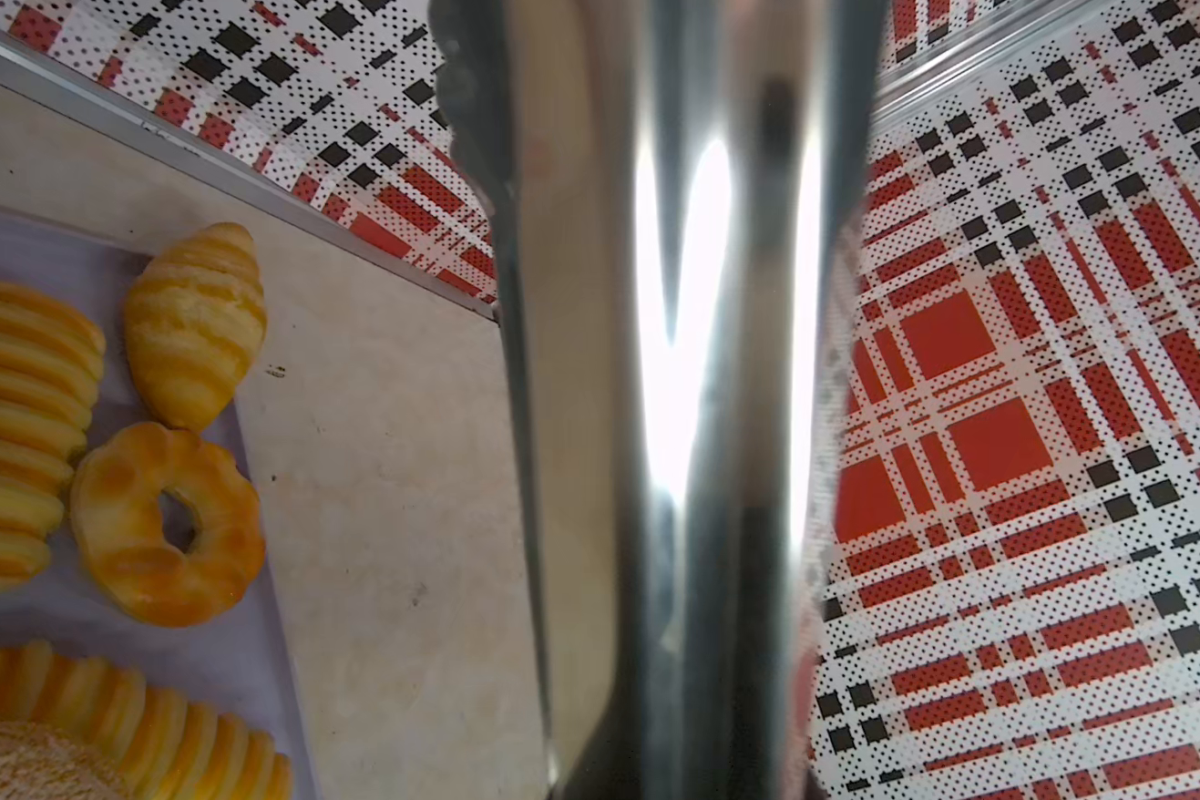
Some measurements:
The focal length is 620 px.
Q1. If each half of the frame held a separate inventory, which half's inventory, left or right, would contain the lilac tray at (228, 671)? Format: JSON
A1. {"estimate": "left"}

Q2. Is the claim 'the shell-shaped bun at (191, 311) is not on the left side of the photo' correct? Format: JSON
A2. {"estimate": "no"}

